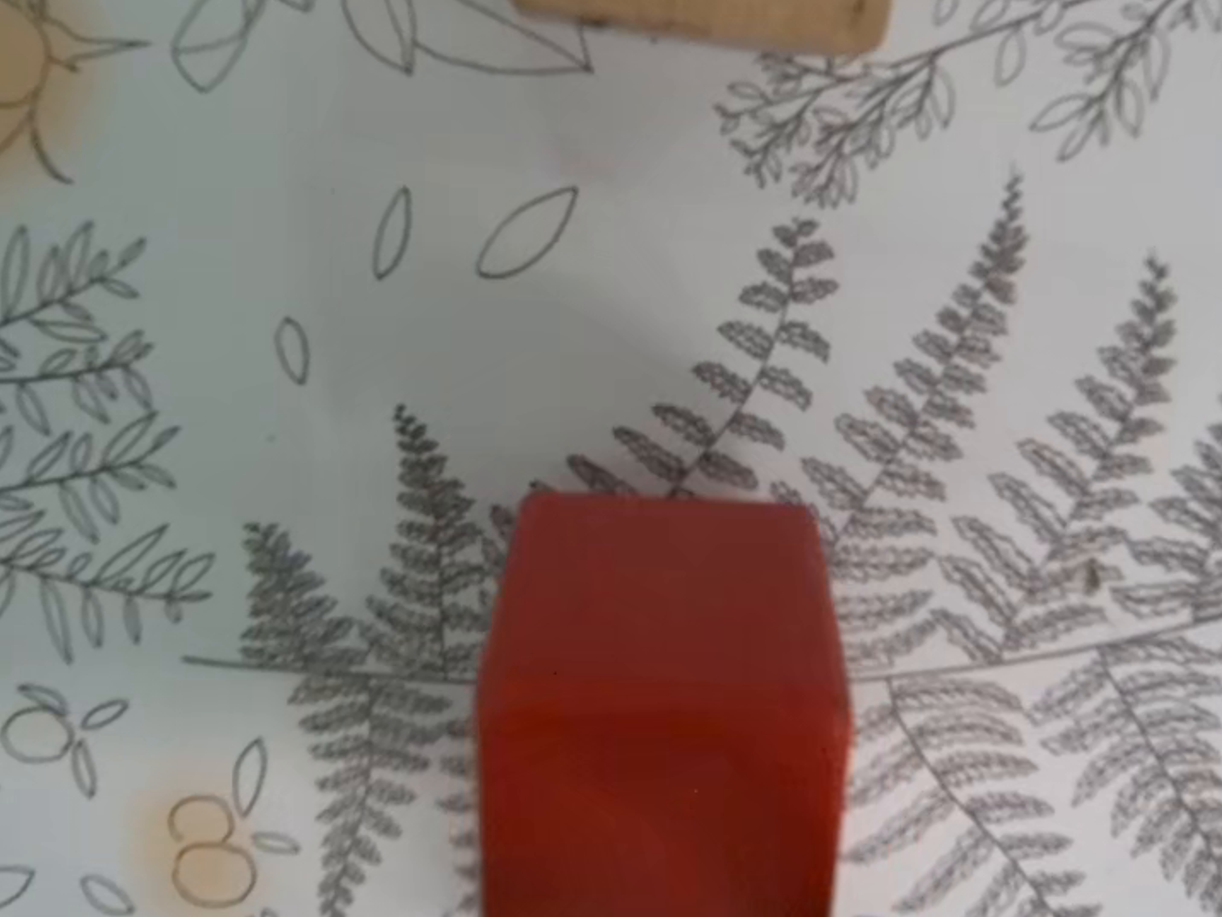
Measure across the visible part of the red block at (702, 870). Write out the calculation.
True span ≈ 2.7 cm
Edge pixels: (482, 861), (833, 876)
Span in pixels = √((833 − 482)² + (876 − 861)²) = 351 px
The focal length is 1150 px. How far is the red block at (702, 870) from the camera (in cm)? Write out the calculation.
Distance = focal length × true span / span in pixels = 1150 × 2.7 / 351 = 8.8 cm
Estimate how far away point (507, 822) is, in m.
0.088
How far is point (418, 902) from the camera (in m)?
0.132
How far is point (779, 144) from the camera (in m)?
0.118
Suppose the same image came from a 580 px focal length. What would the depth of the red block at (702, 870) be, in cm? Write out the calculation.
Distance = focal length × true span / span in pixels = 580 × 2.7 / 351 = 4.5 cm
